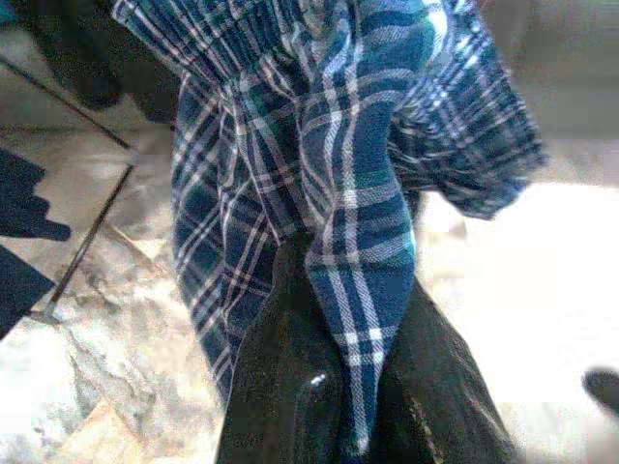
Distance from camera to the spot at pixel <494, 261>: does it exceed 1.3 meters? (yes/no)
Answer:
No.
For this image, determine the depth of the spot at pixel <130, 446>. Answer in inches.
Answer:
About 32.1 inches.
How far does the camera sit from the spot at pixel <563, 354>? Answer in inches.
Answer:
About 27.7 inches.
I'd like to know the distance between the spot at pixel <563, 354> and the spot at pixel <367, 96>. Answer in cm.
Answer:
About 81.2 centimeters.
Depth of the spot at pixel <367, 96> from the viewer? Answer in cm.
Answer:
About 6.6 centimeters.
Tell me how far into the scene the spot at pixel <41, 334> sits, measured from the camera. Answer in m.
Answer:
About 1.023 meters.
